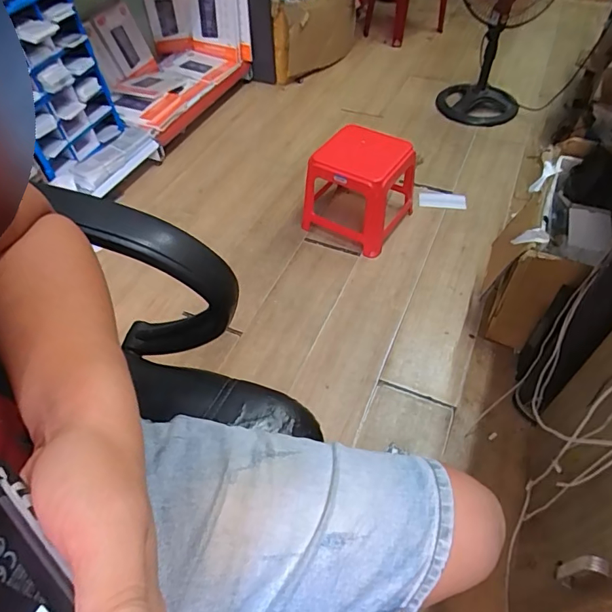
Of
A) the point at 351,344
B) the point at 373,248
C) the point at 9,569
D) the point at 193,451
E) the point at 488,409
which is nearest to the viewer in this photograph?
the point at 9,569

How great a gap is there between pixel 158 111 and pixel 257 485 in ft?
5.325

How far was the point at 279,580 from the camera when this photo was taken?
0.360 metres

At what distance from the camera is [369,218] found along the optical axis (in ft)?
4.192

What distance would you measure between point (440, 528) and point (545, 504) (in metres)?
0.452

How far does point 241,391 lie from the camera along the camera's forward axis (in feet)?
1.805

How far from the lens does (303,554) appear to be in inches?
14.25

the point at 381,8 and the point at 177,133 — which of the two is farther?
the point at 381,8

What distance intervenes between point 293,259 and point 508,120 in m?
1.035

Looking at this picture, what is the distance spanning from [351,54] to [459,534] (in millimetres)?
2028

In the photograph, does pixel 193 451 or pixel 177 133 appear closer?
pixel 193 451

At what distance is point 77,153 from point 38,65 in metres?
0.253

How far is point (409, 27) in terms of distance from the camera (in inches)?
81.61

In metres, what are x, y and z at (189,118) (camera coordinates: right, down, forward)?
(-0.434, -0.694, 1.684)

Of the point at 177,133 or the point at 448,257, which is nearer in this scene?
the point at 448,257

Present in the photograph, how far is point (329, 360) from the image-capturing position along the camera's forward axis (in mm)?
1127

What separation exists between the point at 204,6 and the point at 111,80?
1.692 ft

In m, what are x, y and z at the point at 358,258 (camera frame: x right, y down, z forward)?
(0.153, -0.140, 1.334)

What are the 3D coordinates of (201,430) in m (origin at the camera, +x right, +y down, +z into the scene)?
(-0.099, 0.118, 0.428)

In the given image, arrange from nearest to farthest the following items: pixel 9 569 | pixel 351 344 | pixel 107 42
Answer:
pixel 9 569 < pixel 351 344 < pixel 107 42

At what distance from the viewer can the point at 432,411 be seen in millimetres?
1039

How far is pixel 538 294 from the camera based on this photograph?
0.960m

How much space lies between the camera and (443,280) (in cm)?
127.4
